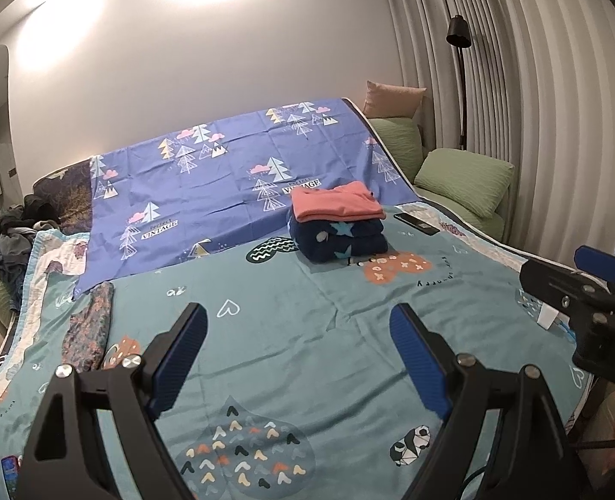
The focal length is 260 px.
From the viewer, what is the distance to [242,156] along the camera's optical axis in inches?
44.24

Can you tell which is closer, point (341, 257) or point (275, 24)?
point (341, 257)

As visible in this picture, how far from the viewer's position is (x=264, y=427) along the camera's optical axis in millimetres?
239

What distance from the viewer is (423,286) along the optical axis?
1.401ft

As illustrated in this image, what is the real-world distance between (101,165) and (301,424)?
1411mm

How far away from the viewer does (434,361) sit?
0.078 metres

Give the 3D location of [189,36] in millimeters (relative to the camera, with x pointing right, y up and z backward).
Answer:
(-639, 1172, -981)

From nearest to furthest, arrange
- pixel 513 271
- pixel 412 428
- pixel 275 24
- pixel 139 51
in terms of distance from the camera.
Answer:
pixel 412 428, pixel 513 271, pixel 139 51, pixel 275 24

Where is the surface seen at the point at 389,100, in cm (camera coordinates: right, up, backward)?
(47.7, 84.6, -128.0)

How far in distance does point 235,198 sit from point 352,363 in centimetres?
81.3

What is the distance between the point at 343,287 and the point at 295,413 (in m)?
0.252

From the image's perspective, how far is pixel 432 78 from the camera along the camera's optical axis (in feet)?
3.927

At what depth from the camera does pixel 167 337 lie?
87 millimetres

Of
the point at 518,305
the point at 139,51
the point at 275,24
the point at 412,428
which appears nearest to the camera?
the point at 412,428

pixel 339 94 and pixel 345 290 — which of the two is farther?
pixel 339 94

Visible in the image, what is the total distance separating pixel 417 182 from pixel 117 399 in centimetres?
149.7

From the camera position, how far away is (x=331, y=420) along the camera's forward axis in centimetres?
24.6

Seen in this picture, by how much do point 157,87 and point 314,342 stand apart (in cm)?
146.6

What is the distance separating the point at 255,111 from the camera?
1.287m

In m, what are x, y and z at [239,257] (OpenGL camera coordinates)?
(-0.161, -0.017, -0.608)

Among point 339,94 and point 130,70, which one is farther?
point 339,94

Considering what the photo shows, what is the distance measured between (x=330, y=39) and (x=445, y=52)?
0.700 m

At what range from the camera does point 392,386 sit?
0.899 ft
